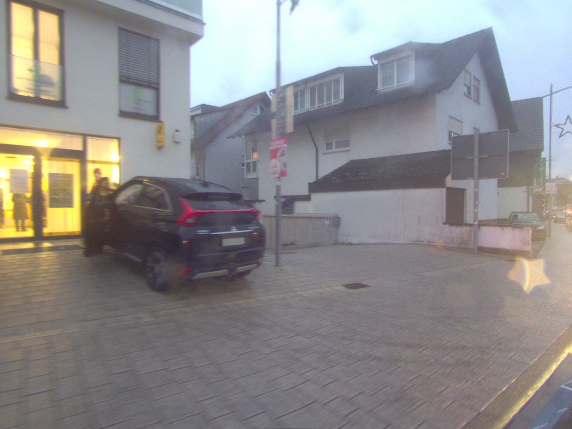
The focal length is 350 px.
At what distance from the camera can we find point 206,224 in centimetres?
520

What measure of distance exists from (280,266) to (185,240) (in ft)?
10.1

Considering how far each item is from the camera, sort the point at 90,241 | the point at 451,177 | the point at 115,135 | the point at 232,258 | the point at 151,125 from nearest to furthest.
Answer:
the point at 232,258
the point at 90,241
the point at 115,135
the point at 151,125
the point at 451,177

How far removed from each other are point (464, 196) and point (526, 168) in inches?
743

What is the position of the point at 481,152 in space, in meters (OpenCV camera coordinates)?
(6.54, -2.01, 11.84)

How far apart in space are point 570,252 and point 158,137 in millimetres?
14526

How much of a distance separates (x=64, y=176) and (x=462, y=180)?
14.0 meters

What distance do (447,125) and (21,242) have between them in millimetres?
17192

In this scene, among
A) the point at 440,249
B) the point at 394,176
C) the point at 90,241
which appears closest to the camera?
the point at 90,241

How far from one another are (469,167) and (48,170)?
12.8 m

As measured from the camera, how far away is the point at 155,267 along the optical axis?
5543mm

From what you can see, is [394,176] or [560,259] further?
[394,176]

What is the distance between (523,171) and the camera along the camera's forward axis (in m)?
29.2

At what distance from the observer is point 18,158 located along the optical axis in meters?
8.84

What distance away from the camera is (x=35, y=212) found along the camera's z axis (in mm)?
9091

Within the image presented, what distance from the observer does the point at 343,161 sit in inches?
790

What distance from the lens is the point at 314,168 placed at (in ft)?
71.1

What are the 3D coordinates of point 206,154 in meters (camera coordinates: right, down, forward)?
(-6.60, -4.79, 29.29)

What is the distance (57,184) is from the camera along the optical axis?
370 inches

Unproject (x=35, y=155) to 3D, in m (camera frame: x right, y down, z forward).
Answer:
(-6.37, -1.45, 9.05)

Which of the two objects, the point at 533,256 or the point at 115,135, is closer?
the point at 115,135

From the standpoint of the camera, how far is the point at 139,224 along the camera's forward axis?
605 cm

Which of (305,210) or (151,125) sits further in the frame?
(305,210)
